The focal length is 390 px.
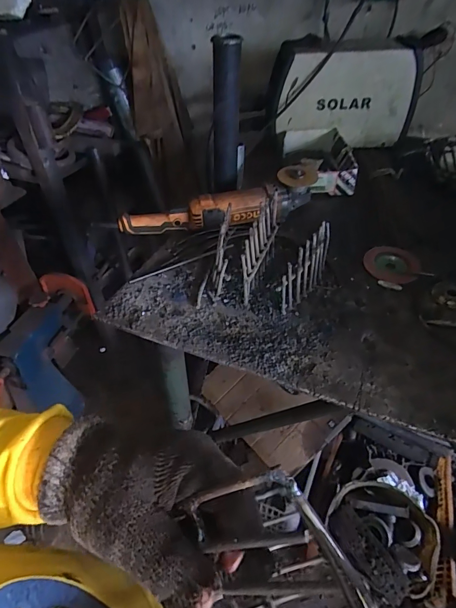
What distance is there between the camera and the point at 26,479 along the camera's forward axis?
0.799ft

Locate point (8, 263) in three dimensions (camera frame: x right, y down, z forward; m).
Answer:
(-0.743, -0.136, 1.304)

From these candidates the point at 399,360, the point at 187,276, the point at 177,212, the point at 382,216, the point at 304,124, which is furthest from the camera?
the point at 304,124

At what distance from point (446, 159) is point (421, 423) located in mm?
604

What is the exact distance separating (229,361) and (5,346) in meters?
0.990

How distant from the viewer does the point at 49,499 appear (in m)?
0.231

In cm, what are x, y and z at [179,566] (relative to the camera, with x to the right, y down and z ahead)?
(-2.4, 13.2, 19.4)

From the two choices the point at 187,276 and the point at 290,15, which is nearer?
the point at 187,276

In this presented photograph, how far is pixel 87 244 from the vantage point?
1397mm

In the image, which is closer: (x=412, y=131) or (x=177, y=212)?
(x=177, y=212)

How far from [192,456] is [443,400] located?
37.8 centimetres

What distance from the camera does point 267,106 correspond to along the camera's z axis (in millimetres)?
1029

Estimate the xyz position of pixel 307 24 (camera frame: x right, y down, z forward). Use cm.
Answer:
(21.4, -75.5, 104.4)

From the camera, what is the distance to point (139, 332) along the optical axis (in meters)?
0.560

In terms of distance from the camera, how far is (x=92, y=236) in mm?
1376

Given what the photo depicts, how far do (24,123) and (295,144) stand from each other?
74.8 cm

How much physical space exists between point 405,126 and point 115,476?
41.63 inches

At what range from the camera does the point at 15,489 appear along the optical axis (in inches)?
9.55

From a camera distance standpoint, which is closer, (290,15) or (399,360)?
(399,360)

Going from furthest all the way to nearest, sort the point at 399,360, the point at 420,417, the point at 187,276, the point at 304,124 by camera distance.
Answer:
the point at 304,124
the point at 187,276
the point at 399,360
the point at 420,417

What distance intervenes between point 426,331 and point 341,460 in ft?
2.546

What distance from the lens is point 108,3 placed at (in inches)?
41.29

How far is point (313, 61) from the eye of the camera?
0.862m
